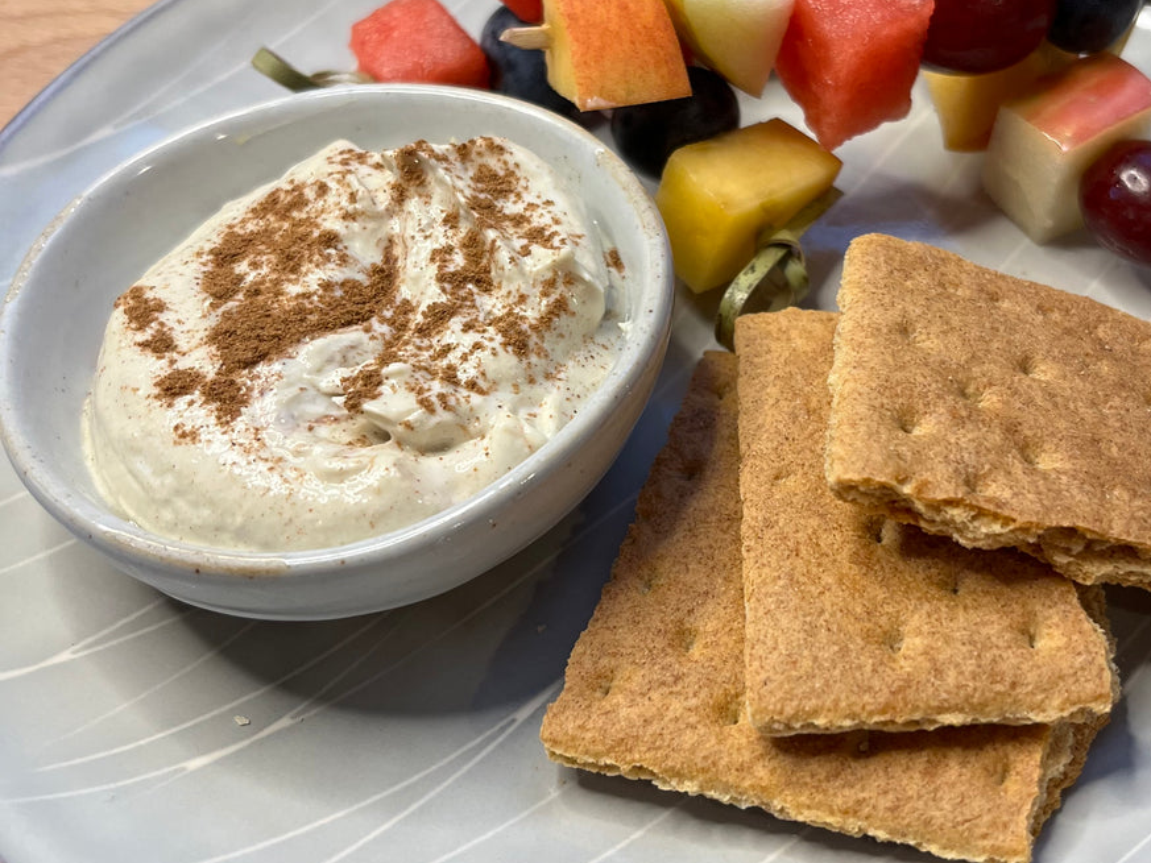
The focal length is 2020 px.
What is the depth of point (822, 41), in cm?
28.5
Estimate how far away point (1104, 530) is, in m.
0.236
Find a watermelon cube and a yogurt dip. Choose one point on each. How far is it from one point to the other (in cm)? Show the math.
Watermelon cube: pixel (849, 28), depth ≈ 28.2 cm
Yogurt dip: pixel (351, 348), depth ≈ 25.9 cm
Offset across the image ≈ 7.9 cm
Depth offset = 28.2 - 25.9 = 2.3 cm
Total distance = sqrt(offset across the image^2 + depth offset^2) = sqrt(7.9^2 + 2.3^2) = 8.2 cm
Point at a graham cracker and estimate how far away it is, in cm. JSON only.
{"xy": [699, 687], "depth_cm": 24.1}
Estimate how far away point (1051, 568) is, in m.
0.243
